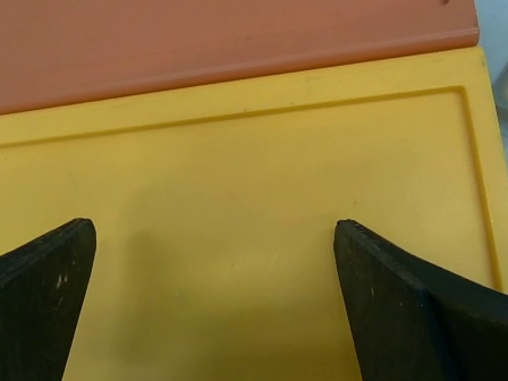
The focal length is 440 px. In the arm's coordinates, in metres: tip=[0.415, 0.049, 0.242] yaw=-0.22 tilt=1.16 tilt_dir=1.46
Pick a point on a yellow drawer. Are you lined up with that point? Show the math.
Yellow drawer: pixel (206, 163)
Where the gripper would land if lowered vertically: (226, 235)
Error right in the image ≈ -0.007 m
Error up in the image ≈ 0.028 m
Image right, in the arm's axes = (cos(yaw), sin(yaw)) = (cos(-0.22), sin(-0.22)) = (0.976, -0.218)
Image up, in the arm's axes = (-sin(yaw), cos(yaw)) = (0.218, 0.976)
Move = error right × image right + error up × image up = -0.007 × (0.976, -0.218) + 0.028 × (0.218, 0.976) = (-0.001, 0.029) m
New position = tip + move = (0.415, 0.049) + (-0.001, 0.029) = (0.414, 0.078) m
Length of the move = √((-0.001)² + 0.029²) = 0.029 m
Lined up (within 0.02 m)? 0.029 ≥ 0.02, so no
